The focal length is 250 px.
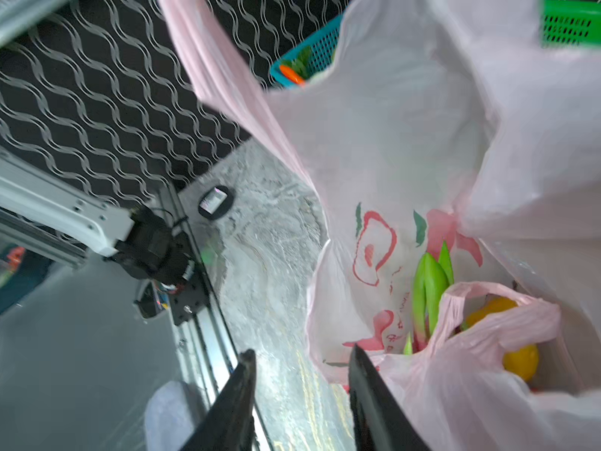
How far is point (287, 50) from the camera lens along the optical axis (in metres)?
0.67

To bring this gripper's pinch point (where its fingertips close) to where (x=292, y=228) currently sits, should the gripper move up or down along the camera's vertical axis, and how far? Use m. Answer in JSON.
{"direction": "up", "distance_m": 0.043}

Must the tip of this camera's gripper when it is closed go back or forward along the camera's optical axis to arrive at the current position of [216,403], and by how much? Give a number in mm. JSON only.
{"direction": "back", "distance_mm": 26}

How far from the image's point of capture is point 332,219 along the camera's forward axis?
16.5 cm

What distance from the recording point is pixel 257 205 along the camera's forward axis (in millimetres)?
543

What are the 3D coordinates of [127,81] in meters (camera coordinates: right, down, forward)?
(-0.372, -0.291, 0.537)

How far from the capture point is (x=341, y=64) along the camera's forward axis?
12.7cm

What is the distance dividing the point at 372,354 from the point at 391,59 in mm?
184

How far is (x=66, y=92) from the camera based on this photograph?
1.632 feet

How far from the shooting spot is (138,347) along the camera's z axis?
45.8 centimetres

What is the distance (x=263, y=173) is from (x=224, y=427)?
0.56 metres

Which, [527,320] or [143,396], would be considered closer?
[527,320]

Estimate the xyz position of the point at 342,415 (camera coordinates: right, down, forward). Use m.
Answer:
(0.051, 0.213, 0.308)

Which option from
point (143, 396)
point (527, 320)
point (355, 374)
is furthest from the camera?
point (143, 396)

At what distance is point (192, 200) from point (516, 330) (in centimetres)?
63.9

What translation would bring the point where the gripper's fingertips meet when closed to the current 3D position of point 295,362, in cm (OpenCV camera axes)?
(-0.7, 13.0, 26.2)

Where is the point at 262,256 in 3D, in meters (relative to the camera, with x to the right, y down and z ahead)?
(-0.070, 0.054, 0.470)

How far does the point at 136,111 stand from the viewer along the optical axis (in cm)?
57.6

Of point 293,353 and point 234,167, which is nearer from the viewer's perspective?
point 293,353

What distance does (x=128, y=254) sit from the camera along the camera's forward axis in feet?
1.26

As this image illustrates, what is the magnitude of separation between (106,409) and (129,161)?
48.9 cm

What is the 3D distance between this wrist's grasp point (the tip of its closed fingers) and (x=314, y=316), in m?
0.10

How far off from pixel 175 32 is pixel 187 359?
17.72 inches

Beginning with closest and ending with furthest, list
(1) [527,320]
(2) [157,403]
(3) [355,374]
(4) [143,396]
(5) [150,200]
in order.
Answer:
(3) [355,374]
(1) [527,320]
(2) [157,403]
(4) [143,396]
(5) [150,200]

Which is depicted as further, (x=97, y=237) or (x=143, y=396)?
(x=143, y=396)

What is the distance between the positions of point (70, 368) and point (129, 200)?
0.37 meters

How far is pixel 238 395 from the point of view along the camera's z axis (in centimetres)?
7.1
